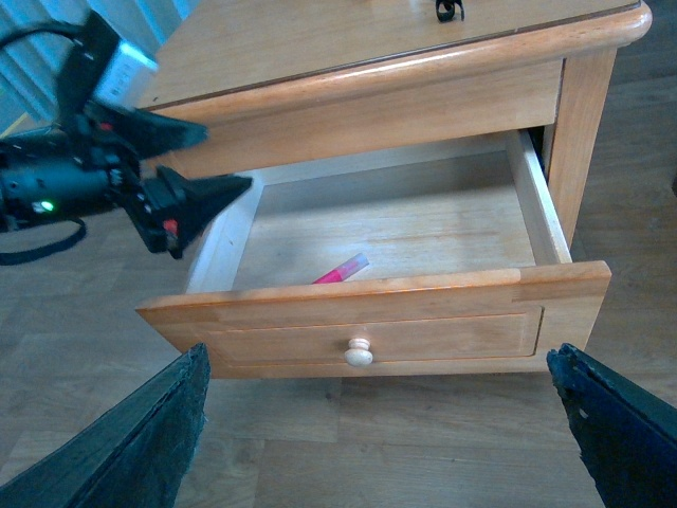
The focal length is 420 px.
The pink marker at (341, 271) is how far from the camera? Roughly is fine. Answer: 46 centimeters
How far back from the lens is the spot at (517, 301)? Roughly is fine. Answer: 30 centimeters
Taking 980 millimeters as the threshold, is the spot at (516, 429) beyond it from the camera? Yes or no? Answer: no
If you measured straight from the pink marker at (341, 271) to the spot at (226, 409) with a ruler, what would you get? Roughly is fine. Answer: 41 centimeters
